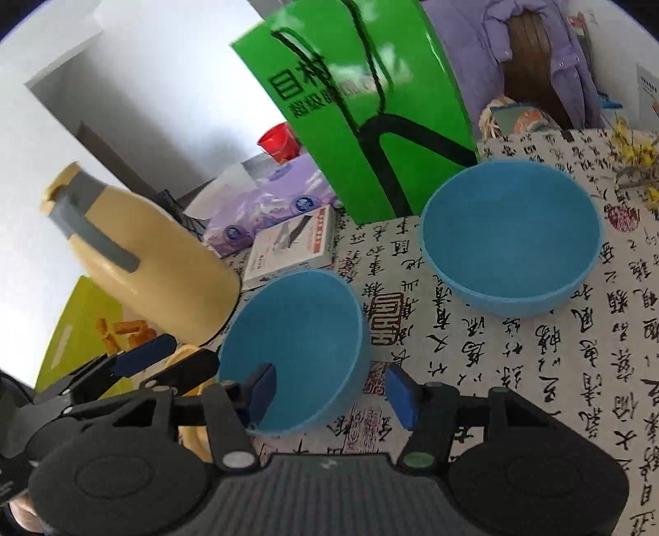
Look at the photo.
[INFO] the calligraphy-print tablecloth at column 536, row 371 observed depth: 19.1 centimeters
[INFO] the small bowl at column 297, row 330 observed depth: 30.5 centimeters
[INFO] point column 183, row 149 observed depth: 288.6 centimeters
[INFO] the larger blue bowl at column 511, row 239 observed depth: 24.6 centimeters
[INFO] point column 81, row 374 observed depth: 16.6 centimeters
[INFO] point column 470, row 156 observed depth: 25.3 centimeters
